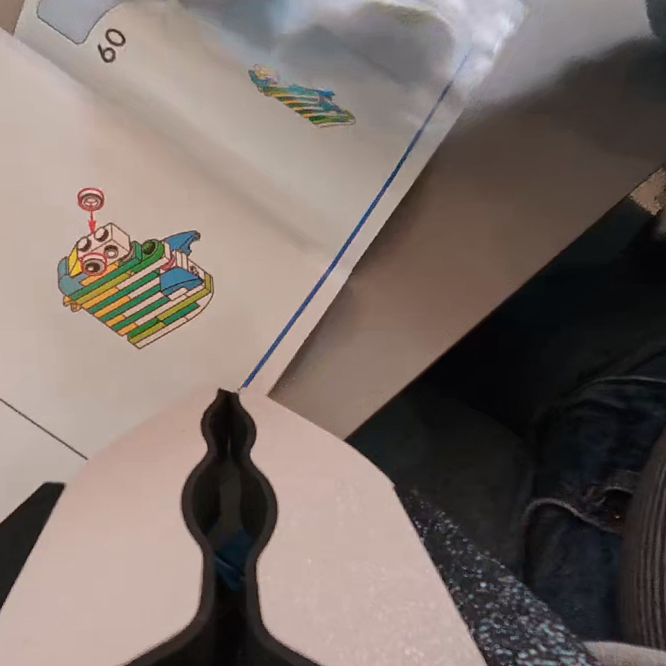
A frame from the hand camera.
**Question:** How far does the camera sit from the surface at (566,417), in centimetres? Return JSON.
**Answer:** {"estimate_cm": 34.5}

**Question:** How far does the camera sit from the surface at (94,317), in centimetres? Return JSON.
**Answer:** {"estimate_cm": 14.1}

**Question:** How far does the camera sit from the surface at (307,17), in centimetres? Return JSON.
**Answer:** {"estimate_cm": 23.9}

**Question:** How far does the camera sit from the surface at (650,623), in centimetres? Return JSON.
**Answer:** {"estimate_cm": 22.3}

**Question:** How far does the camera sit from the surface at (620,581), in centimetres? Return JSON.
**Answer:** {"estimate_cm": 25.3}

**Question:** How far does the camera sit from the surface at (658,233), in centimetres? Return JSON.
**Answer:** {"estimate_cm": 42.7}

